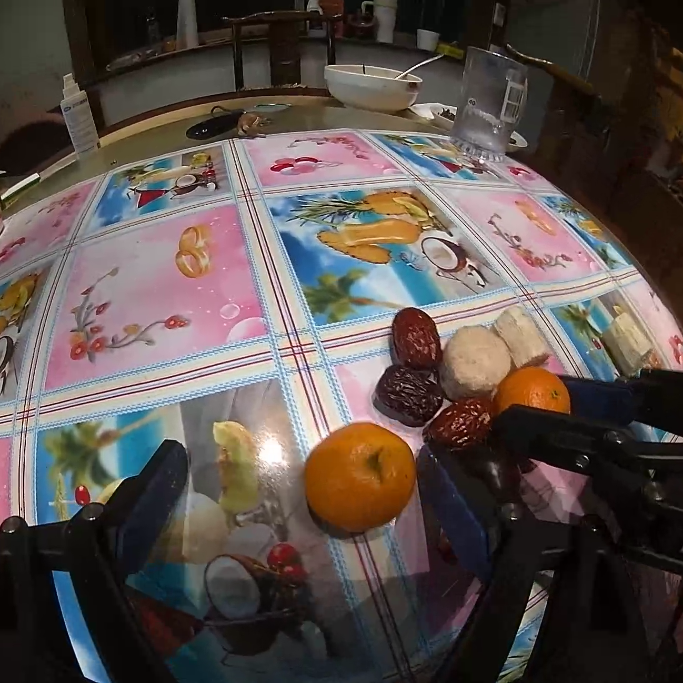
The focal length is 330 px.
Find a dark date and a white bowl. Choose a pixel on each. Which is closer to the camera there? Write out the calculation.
Dark date: at (407, 397), depth ~ 11.7 cm
White bowl: at (369, 88), depth ~ 38.4 cm
Compare the depths: 11.7 < 38.4
Answer: dark date
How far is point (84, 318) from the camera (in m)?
0.156
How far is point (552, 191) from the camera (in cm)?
27.7
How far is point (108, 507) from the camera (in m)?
0.069
